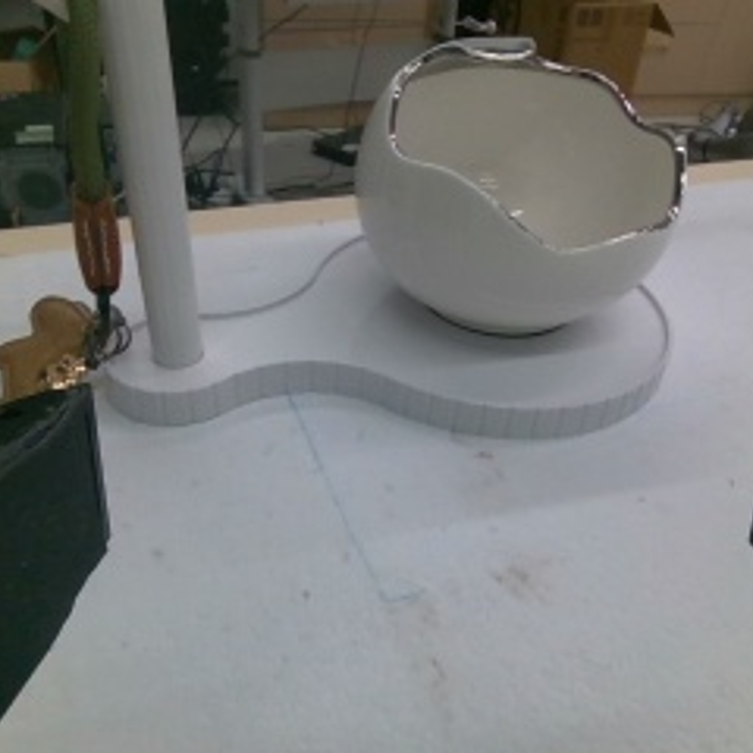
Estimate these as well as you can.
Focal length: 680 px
With the gripper opened to 2.1 in, will the egg-shaped white bowl located at x=519, y=180 fit between the fingers?

nope

